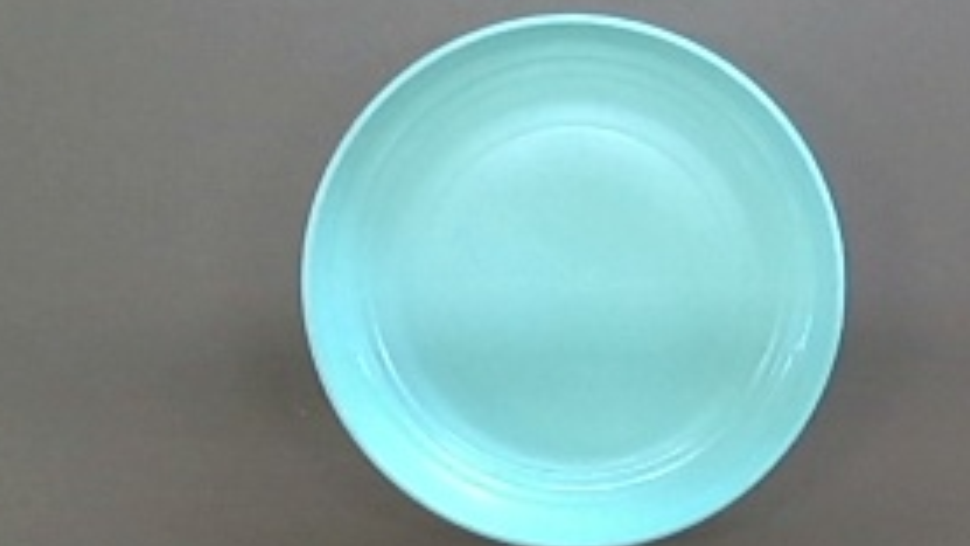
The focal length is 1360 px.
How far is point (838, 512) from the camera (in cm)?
54.1
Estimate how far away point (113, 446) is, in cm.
52.8
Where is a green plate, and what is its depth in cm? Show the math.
Position in the image: (576, 257)
Endpoints: (302, 281), (842, 281)
Apparent span = 842 − 302 = 540 px
Physical span ≈ 19.5 cm
Distance from the camera = focal length × physical span ÷ apparent span = 1360 × 19.5 ÷ 540 = 49.1 cm
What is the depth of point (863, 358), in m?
0.53
